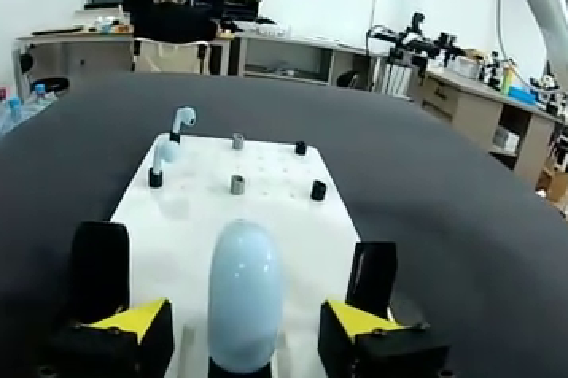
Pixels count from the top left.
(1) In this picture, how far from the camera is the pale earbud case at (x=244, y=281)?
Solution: 3.7 inches
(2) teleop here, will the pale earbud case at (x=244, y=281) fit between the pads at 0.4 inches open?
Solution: no
